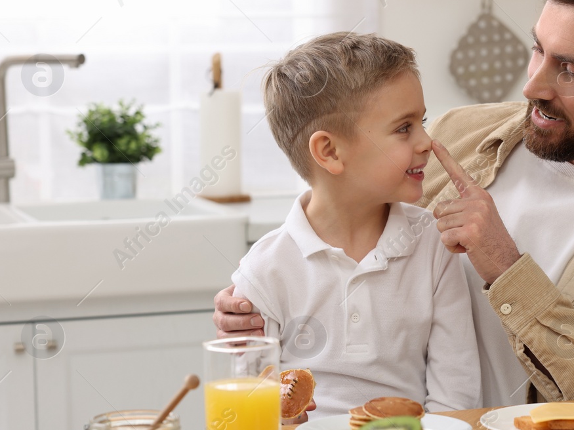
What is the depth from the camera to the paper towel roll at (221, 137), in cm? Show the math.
Opposite edges: (221, 89), (220, 197)
Real span across the line of sight ≈ 19.1 cm
Span in pixels = sqrt((221 - 220)^2 + (197 - 89)^2) = 108 px
Focal length ≈ 2360 px
Depth = focal length * real span / span in pixels = 2360 * 19.1 / 108 = 417.4 cm
